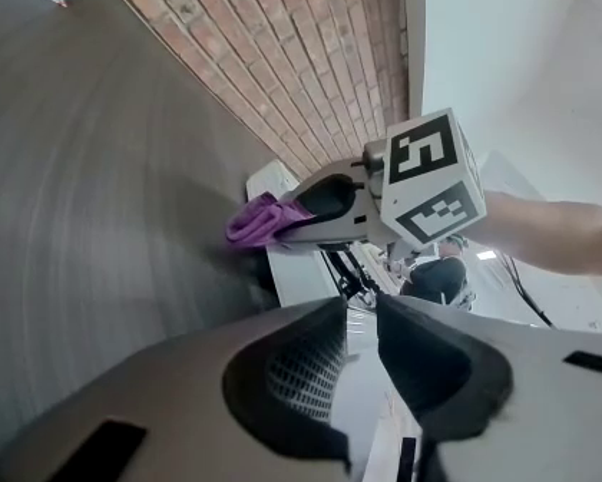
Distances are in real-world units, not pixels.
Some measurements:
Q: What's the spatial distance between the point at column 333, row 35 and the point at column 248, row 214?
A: About 65.9 cm.
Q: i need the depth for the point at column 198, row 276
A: About 21.0 cm.
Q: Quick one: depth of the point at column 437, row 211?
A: About 12.5 cm.
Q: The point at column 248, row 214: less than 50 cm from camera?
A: Yes.
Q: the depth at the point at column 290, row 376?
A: About 7.9 cm.
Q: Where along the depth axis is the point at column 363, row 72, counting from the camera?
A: About 63.8 cm.
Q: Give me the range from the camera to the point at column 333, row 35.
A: About 47.7 cm.
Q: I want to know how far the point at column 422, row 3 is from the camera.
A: About 32.3 cm.
